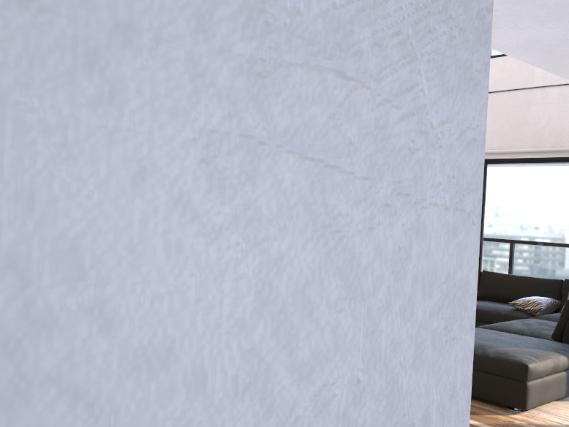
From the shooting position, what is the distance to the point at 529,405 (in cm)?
432

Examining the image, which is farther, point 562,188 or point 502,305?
point 562,188

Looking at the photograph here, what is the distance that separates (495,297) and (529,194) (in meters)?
1.37

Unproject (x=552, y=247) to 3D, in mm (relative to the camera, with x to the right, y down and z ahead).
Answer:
(3123, 396, 7541)

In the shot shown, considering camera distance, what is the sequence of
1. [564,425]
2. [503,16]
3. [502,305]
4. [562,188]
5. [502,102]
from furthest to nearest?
[502,102], [562,188], [502,305], [564,425], [503,16]

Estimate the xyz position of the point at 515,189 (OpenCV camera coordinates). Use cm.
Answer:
(282, -30, 791)

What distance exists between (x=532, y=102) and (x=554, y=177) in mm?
921

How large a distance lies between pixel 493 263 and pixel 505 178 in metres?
1.06

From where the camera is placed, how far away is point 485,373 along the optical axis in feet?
14.8

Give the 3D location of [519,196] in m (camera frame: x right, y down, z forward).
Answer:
(2.86, -0.21, 7.86)

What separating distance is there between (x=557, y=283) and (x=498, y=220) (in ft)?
4.34

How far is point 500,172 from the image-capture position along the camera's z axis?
8049 millimetres

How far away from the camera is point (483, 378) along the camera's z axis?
178 inches

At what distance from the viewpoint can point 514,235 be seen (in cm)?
789

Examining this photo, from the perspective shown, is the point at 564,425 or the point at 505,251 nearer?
the point at 564,425

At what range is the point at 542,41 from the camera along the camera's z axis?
8.96ft

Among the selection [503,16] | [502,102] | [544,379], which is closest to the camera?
[503,16]

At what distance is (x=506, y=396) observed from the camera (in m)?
4.40

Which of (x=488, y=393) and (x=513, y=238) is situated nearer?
(x=488, y=393)

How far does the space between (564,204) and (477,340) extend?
3.31 m

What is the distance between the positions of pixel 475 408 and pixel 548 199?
12.9ft

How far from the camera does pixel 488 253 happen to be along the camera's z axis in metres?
8.14

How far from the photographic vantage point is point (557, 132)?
24.5 feet
